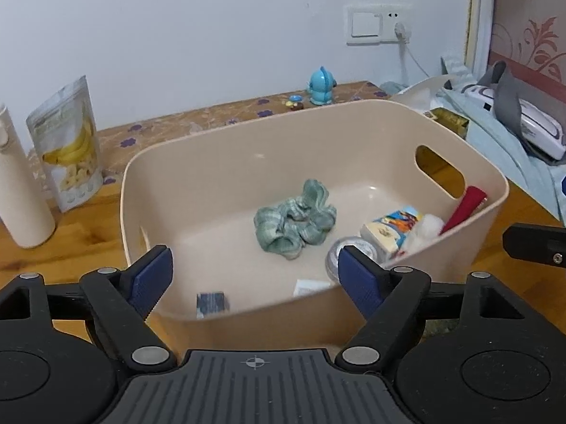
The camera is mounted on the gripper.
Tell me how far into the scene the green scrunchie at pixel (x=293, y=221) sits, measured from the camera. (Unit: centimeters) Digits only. 36.4
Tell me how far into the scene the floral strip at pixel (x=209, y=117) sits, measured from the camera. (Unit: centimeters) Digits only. 65.6
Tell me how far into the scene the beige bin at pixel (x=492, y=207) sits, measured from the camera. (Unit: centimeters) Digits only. 21.9
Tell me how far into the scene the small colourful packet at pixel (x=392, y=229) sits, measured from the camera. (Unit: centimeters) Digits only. 34.3
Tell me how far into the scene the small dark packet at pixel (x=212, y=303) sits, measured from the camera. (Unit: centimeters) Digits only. 29.0
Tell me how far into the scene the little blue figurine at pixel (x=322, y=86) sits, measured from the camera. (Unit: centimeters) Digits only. 64.2
